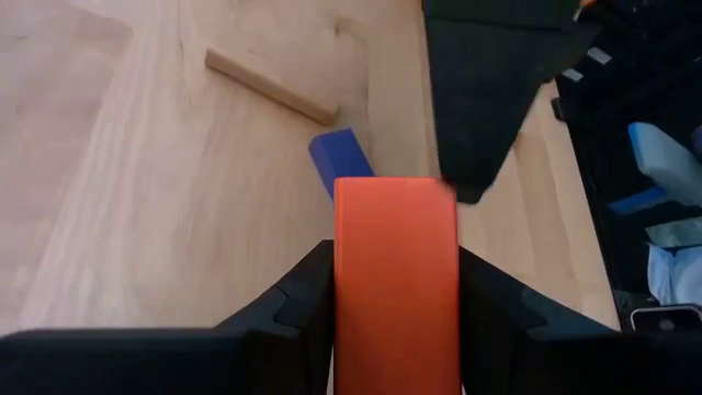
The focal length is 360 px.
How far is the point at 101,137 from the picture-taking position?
0.158 metres

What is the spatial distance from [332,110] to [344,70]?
0.049 meters

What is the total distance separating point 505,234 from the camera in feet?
0.847

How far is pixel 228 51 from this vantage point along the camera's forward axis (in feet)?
0.625

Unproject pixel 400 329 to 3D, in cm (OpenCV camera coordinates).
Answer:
(1.0, 2.8, 7.7)

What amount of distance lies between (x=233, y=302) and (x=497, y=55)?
0.461 feet

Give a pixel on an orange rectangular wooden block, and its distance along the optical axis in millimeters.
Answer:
(396, 286), 78 millimeters

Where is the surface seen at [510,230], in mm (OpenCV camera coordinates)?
(116, 22, 262)

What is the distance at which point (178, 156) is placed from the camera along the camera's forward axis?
0.170 m

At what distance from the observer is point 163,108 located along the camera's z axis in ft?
0.577

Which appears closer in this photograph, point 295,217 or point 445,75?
point 445,75

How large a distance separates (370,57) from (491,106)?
0.201m

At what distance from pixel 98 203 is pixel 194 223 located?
0.038m

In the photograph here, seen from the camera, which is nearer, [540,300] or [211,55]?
[540,300]

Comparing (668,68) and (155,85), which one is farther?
(668,68)

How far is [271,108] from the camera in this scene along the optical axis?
20.5cm

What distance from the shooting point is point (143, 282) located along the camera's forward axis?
145 millimetres

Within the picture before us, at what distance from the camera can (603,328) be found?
6.1cm
